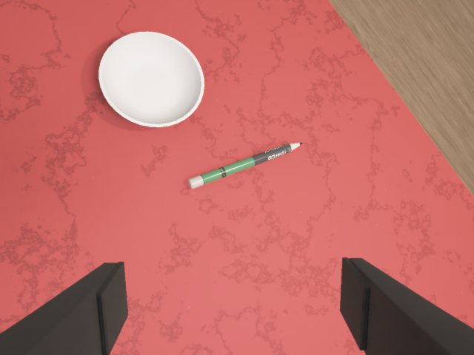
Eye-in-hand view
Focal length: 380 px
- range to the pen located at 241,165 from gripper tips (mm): 295
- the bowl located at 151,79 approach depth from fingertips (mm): 313
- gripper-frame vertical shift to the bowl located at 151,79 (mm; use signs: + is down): -75
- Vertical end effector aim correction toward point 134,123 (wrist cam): up
